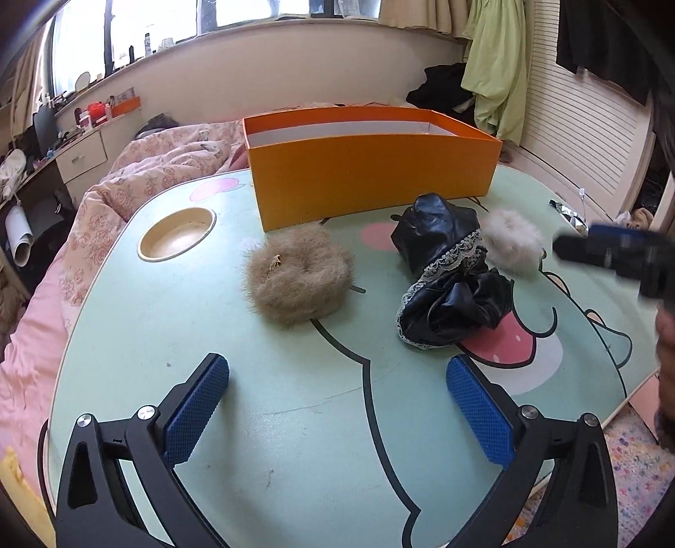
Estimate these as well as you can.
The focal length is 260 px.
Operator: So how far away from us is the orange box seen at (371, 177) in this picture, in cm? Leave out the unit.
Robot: 18.4
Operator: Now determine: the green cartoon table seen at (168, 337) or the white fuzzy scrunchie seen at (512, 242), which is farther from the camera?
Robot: white fuzzy scrunchie
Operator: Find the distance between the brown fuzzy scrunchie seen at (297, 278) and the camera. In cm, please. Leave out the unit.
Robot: 11.9
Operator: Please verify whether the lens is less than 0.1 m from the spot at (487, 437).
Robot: yes
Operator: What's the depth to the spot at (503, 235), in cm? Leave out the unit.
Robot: 14.9
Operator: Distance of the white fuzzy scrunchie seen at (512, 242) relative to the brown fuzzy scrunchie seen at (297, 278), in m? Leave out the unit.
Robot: 0.141
